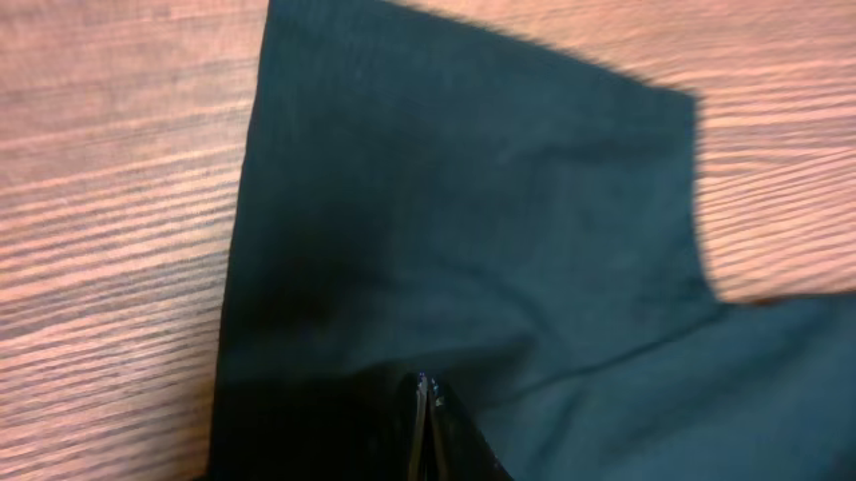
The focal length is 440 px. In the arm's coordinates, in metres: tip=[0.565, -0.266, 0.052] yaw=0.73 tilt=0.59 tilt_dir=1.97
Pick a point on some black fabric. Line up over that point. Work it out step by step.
Black fabric: pixel (464, 241)
Spot straight below the gripper: (392, 354)
Gap right in the picture ≈ 0.025 m
Gap up in the picture ≈ 0.040 m
Picture right, in the arm's axes = (cos(yaw), sin(yaw)) = (cos(0.73), sin(0.73)) = (0.745, 0.667)
Picture up, in the arm's axes = (-sin(yaw), cos(yaw)) = (-0.667, 0.745)
Move = gap right · picture right + gap up · picture up = 0.025 · (0.745, 0.667) + 0.040 · (-0.667, 0.745) = (-0.008, 0.046) m
Target = tip + move = (0.565, -0.266) + (-0.008, 0.046) = (0.557, -0.220) m
Distance to move = √((-0.008)² + 0.046²) = 0.047 m
Lined up already (within 0.02 m)? 0.047 ≥ 0.02, so no
